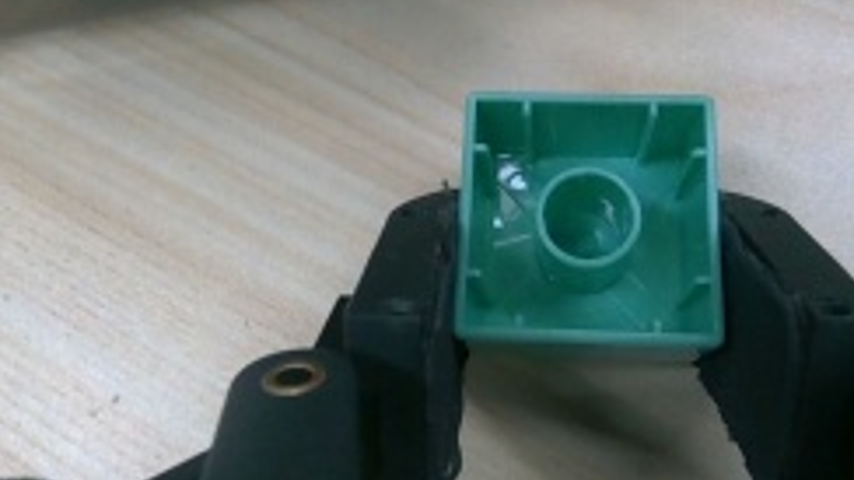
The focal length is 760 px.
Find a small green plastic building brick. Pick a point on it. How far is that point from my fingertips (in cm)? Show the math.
Where the fingertips would meet: at (577, 247), depth ≈ 11.2 cm
Small green plastic building brick: at (586, 271), depth ≈ 8.3 cm
Ahead = object depth − fingertip depth = 8.3 − 11.2 = -2.9 cm
Right of the fingertips ≈ -0.1 cm
Down from the fingertips ≈ 0.1 cm
Distance = √(ahead² + right² + down²) = √((-2.9)² + (-0.1)² + 0.1²) = 2.9 cm
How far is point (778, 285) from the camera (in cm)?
7.4
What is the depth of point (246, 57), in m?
0.130
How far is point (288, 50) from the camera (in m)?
0.130
